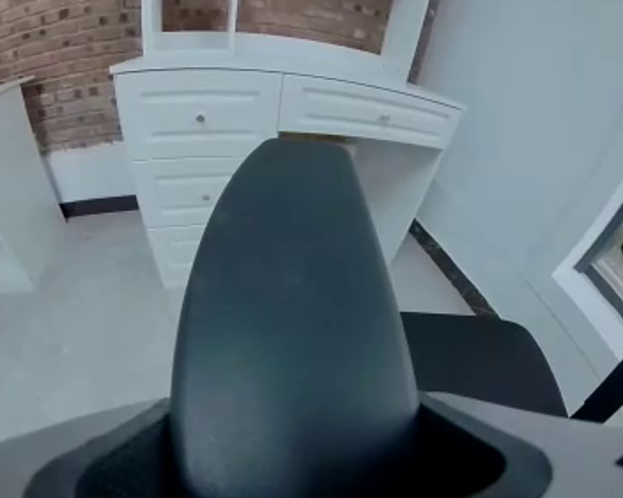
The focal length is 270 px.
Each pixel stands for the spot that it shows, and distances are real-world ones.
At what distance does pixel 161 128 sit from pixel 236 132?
180mm

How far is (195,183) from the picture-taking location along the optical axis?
67.4cm

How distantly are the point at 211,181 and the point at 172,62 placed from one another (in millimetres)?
312

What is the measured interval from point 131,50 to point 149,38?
0.33 m

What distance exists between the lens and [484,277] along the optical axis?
3.498 feet

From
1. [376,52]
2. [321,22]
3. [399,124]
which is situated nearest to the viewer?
[399,124]

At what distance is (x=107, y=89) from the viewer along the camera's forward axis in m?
0.86

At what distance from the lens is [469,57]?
973 mm

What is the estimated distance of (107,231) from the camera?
3.475 feet

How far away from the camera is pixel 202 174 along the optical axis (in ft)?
2.18

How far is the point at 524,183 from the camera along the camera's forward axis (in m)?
0.86

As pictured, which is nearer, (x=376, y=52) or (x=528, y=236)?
(x=528, y=236)

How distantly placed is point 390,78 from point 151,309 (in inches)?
47.31

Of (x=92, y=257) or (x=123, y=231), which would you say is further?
(x=123, y=231)

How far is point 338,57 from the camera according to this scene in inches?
41.19

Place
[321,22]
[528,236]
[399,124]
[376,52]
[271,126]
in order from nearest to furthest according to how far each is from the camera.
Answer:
[271,126] → [399,124] → [528,236] → [321,22] → [376,52]

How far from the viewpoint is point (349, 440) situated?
2.88 inches

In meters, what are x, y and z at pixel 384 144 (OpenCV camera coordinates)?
(0.334, -0.473, 1.156)

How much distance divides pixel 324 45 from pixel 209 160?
805mm

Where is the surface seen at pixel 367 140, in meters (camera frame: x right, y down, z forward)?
(0.284, -0.545, 1.293)

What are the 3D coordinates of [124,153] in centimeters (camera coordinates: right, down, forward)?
(-86.9, -46.3, 105.2)

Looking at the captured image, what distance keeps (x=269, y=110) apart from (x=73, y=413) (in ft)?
3.28

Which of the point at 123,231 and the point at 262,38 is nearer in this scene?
the point at 262,38
